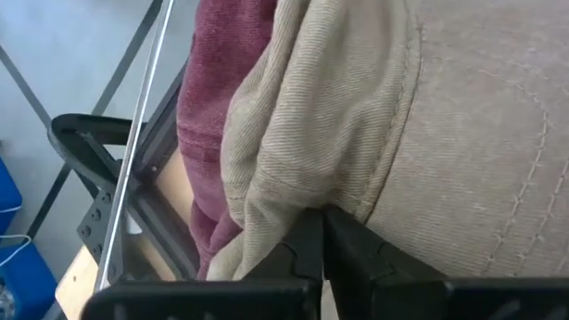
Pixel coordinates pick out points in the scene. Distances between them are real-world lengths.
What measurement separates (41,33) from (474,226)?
80.04 inches

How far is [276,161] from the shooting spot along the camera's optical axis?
9.1 centimetres

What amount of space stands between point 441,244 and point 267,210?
5.4 cm

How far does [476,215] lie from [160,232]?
190 millimetres

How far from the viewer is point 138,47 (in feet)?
4.20

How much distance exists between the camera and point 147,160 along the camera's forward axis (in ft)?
0.73

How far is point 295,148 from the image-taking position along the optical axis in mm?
90

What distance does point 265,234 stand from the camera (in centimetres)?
10.2

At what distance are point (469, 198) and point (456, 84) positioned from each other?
34 millimetres

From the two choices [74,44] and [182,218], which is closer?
[182,218]

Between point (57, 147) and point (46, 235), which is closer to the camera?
point (57, 147)

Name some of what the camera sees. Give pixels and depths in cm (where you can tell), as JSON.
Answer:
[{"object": "tan hat", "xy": [437, 130], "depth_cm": 8.9}, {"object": "maroon hat", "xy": [216, 94]}]

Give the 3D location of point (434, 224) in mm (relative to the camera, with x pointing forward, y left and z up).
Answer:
(89, -45, -19)

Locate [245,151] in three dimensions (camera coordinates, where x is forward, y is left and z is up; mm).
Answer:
(102, 13, 3)

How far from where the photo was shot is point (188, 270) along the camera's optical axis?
0.642 ft

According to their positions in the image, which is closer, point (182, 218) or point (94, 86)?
point (182, 218)

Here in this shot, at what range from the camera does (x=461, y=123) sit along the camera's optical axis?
0.287 ft

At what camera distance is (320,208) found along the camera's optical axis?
100mm
